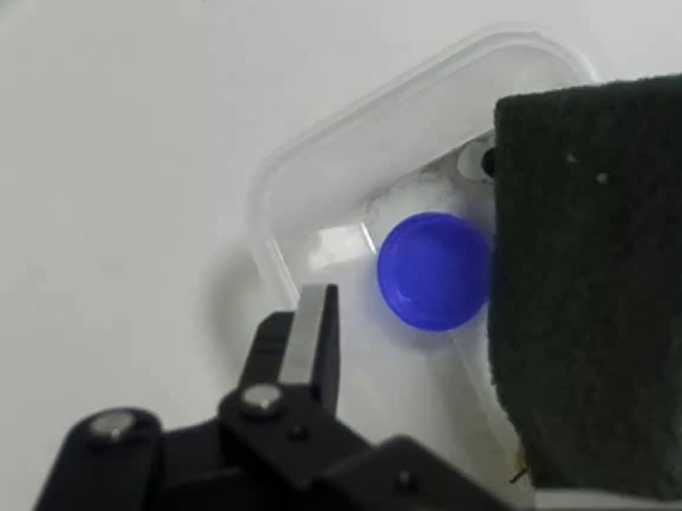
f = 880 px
Input: Distance of the countertop at (2, 263) relative to point (342, 466)?
[A] 34.8 centimetres [B] 70.2 centimetres
Output: A
Input: How big is the depth gap between the countertop at (2, 263) and point (342, 466)?
[A] 15.6 centimetres [B] 31.3 centimetres
Output: B
Input: Of point (332, 363) and point (10, 208), which is a longer way from the camera?
[A] point (332, 363) [B] point (10, 208)
Output: B
Input: What is the distance between the camera and point (314, 65)?
[A] 18.7 centimetres [B] 33.1 centimetres
Output: B
